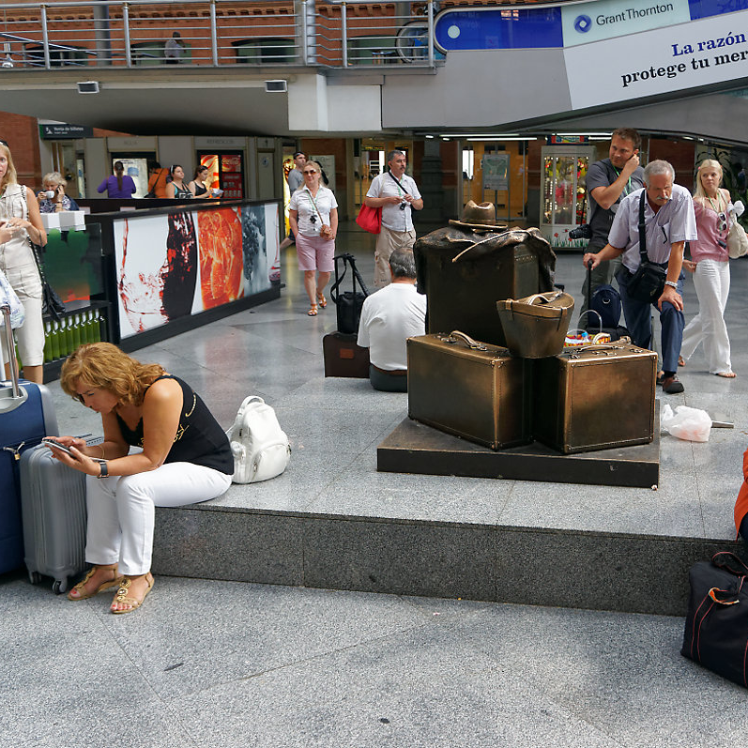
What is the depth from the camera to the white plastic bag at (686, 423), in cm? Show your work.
Edges: (661, 416), (711, 428)
True size across the line of sight ~ 30.2 cm
Size in pixels = sqrt((711 - 661)**2 + (428 - 416)**2) = 51 px
Focal length ~ 960 px
Depth = focal length * true size / size in pixels = 960 * 30.2 / 51 = 568.5 cm
